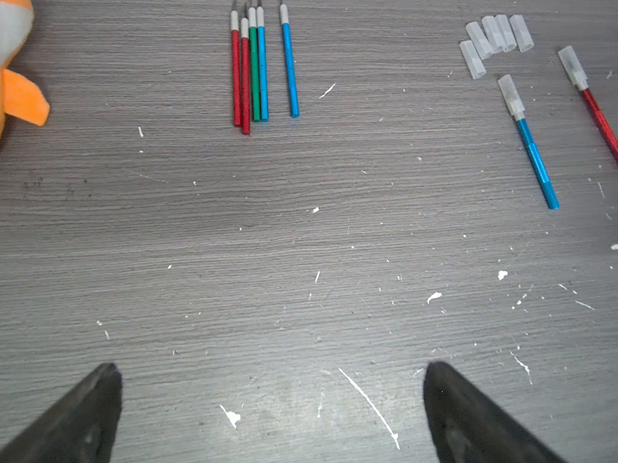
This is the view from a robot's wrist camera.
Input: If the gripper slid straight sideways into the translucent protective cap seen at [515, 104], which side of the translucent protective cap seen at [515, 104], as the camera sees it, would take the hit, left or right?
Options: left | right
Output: left
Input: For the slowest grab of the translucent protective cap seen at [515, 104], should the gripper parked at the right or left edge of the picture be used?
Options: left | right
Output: left
